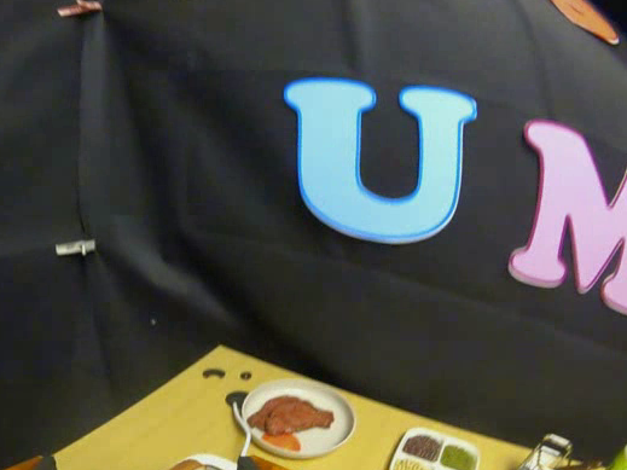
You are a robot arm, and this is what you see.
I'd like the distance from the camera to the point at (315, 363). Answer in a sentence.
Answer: The point at (315, 363) has a depth from the camera of 80 centimeters.
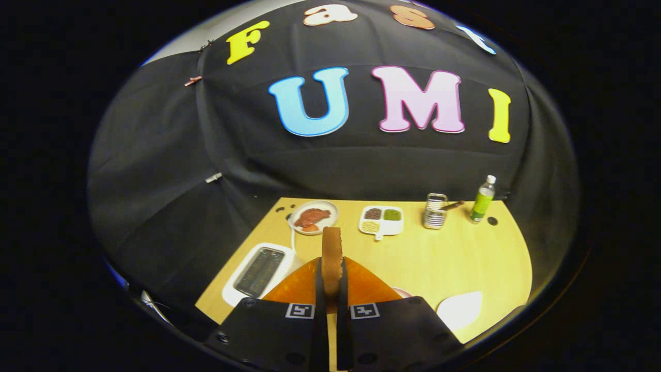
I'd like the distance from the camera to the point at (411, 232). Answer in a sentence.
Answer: The point at (411, 232) has a depth from the camera of 53 centimeters.
